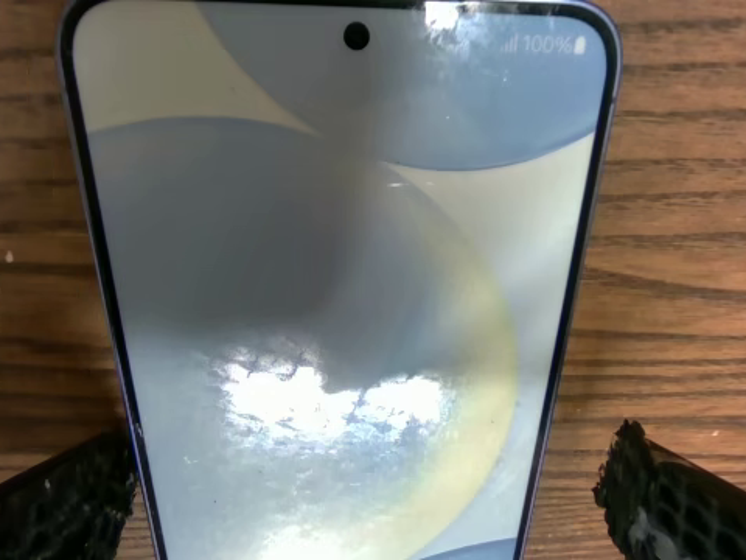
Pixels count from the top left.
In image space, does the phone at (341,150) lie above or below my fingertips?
above
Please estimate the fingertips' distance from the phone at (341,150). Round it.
6 centimeters
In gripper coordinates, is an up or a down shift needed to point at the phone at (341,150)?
up
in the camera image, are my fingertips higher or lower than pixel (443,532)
higher
